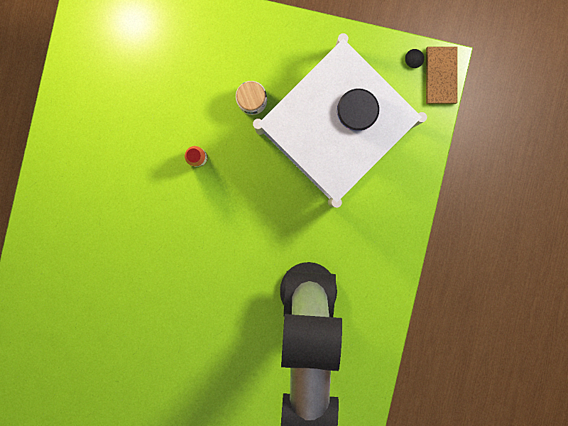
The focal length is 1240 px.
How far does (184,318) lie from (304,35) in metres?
0.687

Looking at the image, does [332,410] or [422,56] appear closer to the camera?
[332,410]

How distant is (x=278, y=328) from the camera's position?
2.788m

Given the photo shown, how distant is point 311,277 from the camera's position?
8.594ft

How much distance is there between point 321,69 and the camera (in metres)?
2.550

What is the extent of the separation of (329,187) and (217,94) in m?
0.396

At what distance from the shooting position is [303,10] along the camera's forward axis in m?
2.780

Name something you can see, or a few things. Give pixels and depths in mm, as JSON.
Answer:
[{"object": "can", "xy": [358, 109], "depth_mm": 2516}, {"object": "box", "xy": [441, 75], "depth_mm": 2747}]

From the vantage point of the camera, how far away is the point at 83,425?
2791 millimetres

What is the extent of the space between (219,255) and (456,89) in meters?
0.642

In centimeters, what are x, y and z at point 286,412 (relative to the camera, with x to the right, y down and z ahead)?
(0.5, 37.0, 231.4)

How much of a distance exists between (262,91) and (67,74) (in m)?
0.457

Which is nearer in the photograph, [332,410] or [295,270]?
[332,410]

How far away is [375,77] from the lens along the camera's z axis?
8.366 ft

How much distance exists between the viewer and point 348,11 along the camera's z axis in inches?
139.08

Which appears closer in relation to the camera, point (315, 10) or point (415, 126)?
point (415, 126)

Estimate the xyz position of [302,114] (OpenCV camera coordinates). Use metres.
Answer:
(0.037, -0.201, 2.551)

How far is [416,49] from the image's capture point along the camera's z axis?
108.33 inches
